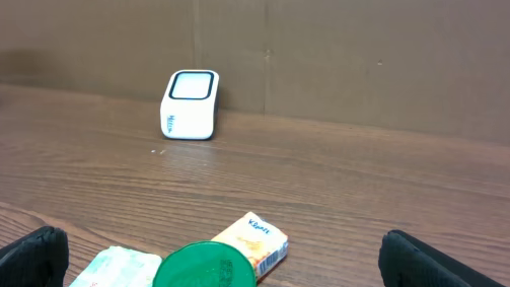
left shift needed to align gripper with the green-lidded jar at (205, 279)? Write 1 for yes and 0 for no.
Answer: 1
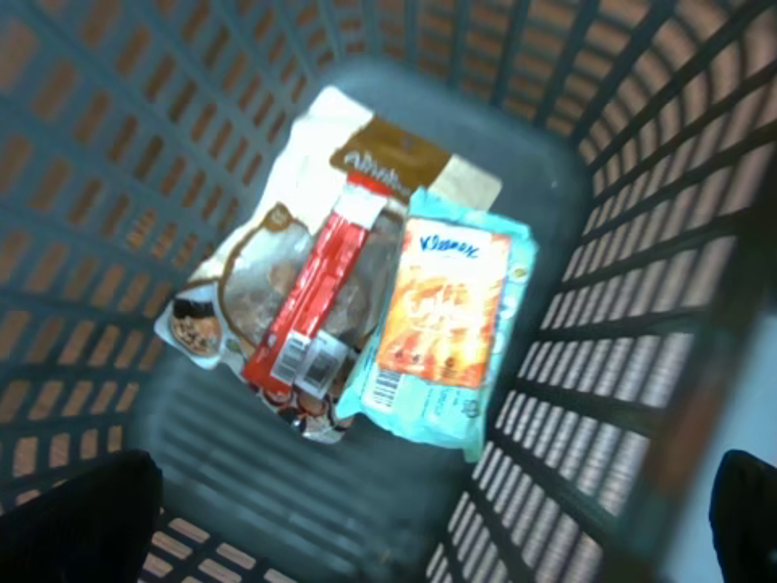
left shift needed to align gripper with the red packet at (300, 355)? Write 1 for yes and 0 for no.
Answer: 1
